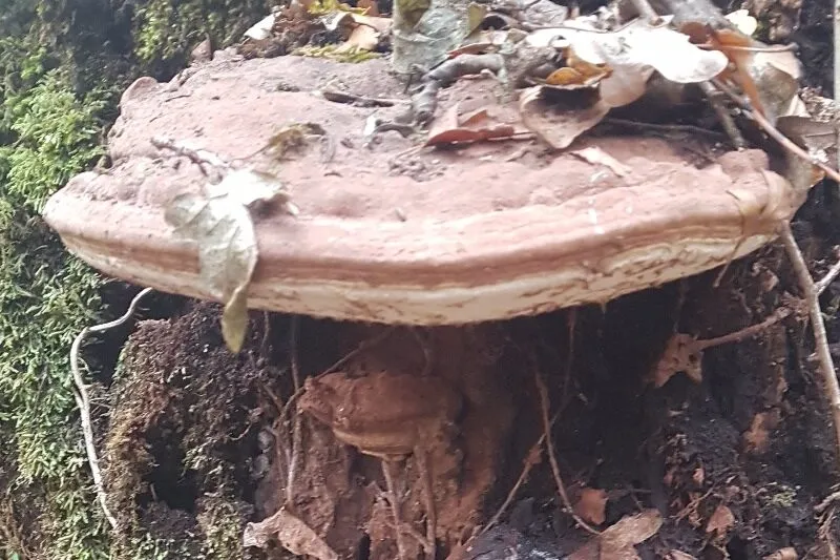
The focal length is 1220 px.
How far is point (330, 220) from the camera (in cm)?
49.3
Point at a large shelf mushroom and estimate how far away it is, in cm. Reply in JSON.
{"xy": [412, 233], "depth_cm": 47.7}
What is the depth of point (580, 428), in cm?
67.8
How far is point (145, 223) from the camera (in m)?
0.530
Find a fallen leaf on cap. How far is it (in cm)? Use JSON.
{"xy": [636, 56], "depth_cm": 51.6}
